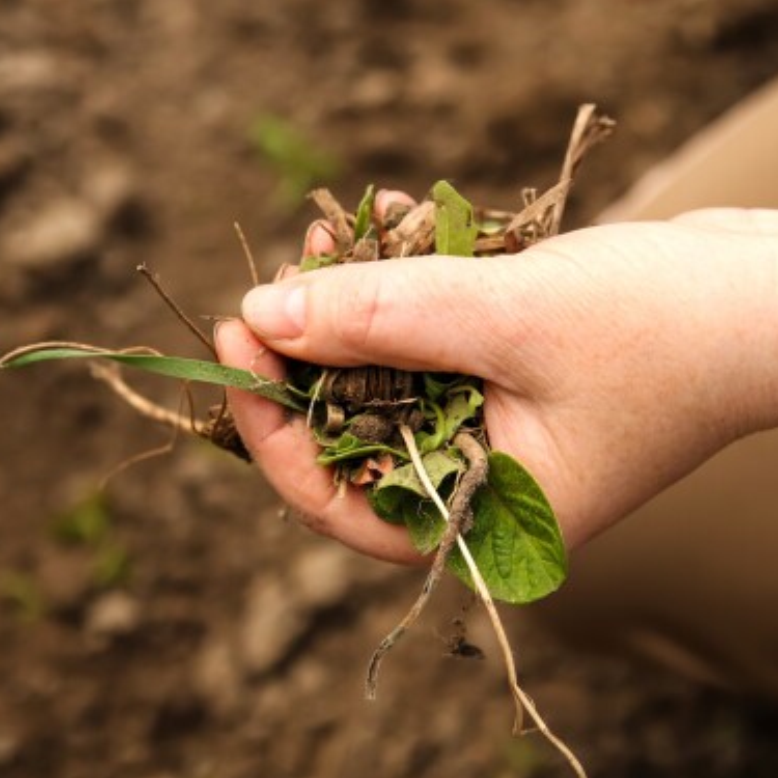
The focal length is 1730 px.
Q: How far does the root seen at (x=442, y=550) sit from the green leaf seen at (x=162, y=368)?
A: 8.3 cm
Q: Could you estimate how far the root seen at (x=442, y=550) is from the camera?
A: 42.3 cm
Q: If I'm looking through this camera, how far away is pixel (x=301, y=442)?
A: 44.2 cm
Q: Distance between pixel (x=301, y=442) and pixel (x=486, y=339) please
A: 5.6 cm
Q: Let me know the depth of the green leaf seen at (x=162, y=368).
A: 43.1 cm
